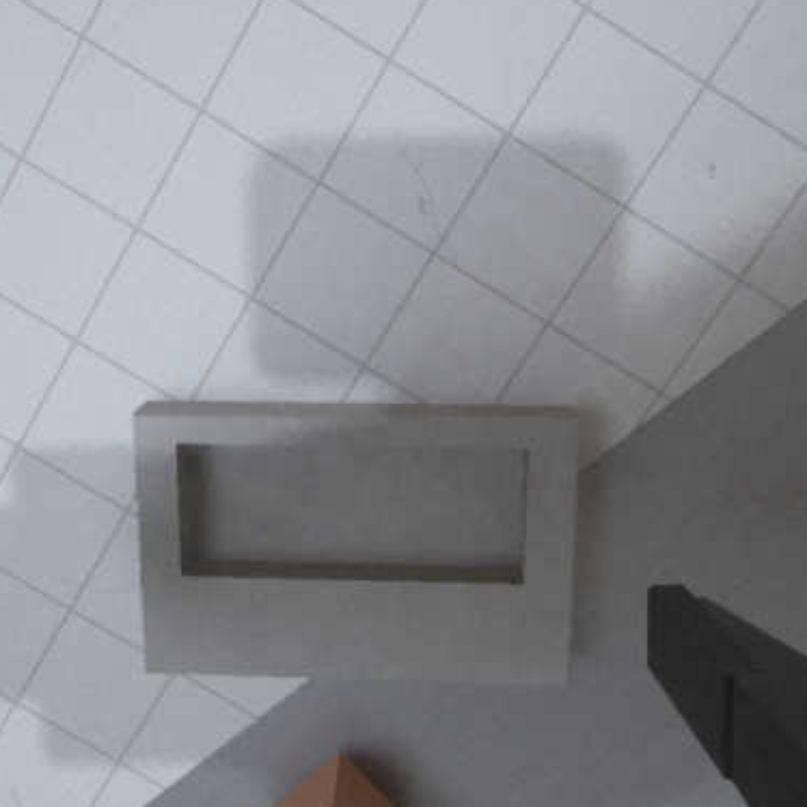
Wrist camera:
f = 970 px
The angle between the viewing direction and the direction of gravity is 13°.
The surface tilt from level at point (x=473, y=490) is 0°.
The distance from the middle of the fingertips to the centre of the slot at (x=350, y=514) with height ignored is 9 mm.
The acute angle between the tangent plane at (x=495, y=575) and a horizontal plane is 85°.
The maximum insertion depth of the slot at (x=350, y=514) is 8 mm.
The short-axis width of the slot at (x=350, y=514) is 24 mm.
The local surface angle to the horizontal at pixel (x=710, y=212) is 0°.
